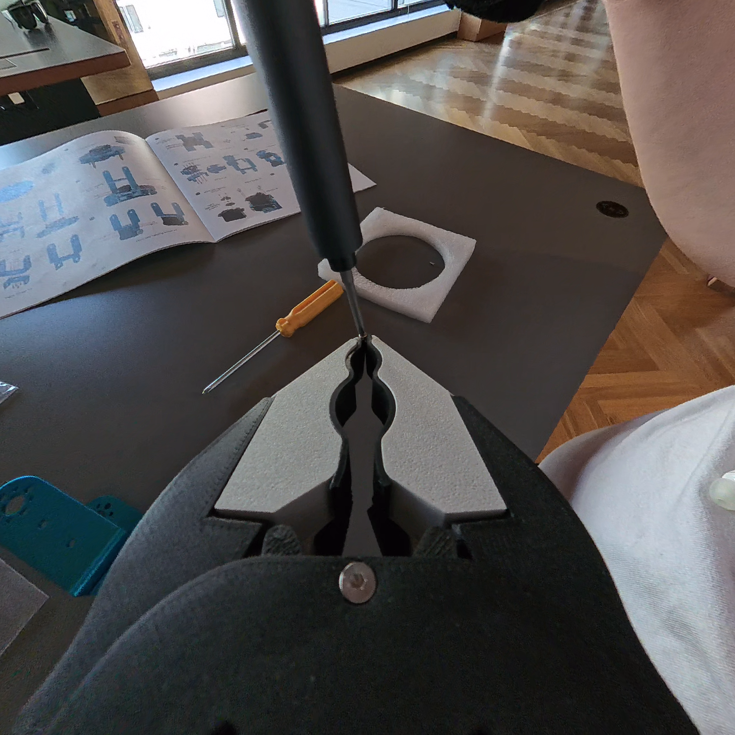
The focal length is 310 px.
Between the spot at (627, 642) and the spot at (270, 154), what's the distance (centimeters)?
54.1 centimeters
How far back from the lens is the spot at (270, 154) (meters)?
0.430 meters
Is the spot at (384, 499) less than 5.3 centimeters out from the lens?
No
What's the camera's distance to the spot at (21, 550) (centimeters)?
12.7 centimeters
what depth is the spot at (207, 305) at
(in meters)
0.278 meters
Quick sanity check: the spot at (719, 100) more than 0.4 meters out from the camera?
No
